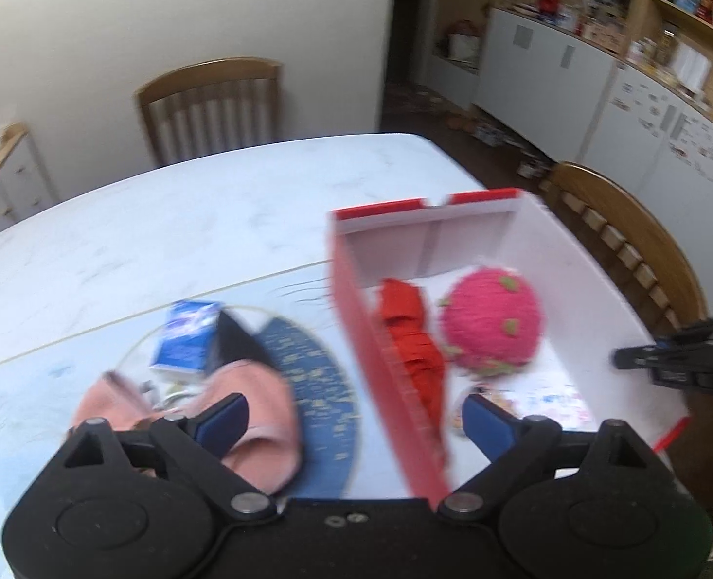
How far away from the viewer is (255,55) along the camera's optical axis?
0.939 metres

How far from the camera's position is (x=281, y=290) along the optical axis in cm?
36.3

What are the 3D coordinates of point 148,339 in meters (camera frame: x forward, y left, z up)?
(0.314, 0.206, -0.046)

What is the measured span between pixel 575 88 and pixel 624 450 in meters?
2.129

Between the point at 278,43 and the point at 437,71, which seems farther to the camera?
the point at 437,71

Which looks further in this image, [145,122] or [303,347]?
[145,122]

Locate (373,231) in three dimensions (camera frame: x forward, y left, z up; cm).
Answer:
(31.1, -1.5, 5.0)

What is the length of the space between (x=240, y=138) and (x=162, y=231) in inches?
31.63

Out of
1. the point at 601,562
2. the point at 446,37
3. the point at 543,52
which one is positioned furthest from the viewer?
the point at 446,37

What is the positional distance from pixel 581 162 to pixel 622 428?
6.837 ft

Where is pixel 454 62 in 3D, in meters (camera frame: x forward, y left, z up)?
(2.323, -0.743, 1.758)

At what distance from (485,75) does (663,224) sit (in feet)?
4.993

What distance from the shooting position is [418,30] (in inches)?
94.49

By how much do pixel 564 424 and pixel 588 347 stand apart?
0.075 metres

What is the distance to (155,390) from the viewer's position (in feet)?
0.920

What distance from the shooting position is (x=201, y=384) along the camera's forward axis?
0.939 feet

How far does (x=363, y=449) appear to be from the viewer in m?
0.265

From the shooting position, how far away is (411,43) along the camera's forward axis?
2.502 meters

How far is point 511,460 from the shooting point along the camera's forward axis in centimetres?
7.2

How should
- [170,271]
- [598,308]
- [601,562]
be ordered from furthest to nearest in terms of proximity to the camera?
[170,271], [598,308], [601,562]

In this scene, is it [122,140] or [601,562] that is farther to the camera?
[122,140]

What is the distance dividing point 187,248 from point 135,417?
0.224 m

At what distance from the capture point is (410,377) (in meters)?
0.271
